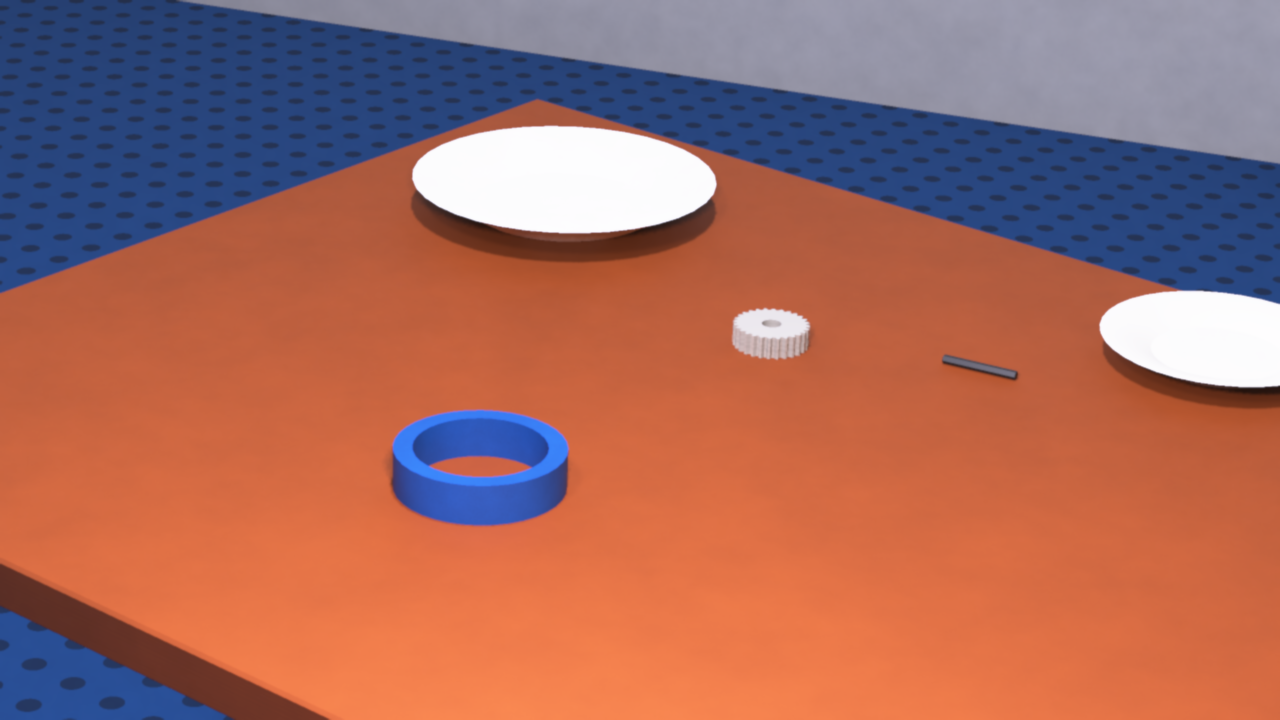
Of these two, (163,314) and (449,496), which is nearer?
(449,496)

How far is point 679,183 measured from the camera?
6.800ft

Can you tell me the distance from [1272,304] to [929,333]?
225 mm

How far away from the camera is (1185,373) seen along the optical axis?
1.807m

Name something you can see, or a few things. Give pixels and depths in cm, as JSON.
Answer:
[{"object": "plate", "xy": [1199, 337], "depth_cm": 187.9}]

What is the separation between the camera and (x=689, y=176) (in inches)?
81.70

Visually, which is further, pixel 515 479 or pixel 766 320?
pixel 766 320

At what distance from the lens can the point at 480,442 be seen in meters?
1.688

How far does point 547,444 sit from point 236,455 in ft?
0.588

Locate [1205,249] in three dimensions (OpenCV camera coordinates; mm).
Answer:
(737, -144, 3859)

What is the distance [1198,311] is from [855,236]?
0.252 meters

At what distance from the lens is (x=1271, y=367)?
1.839 metres

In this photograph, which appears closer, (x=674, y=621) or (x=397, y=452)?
(x=674, y=621)

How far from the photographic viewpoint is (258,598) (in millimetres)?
1528

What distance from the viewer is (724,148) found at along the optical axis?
414.8cm

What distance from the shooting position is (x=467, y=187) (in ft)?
6.782

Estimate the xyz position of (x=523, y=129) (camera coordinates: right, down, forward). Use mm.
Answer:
(-84, -166, 2137)

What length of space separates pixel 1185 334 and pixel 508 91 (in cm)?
254.5
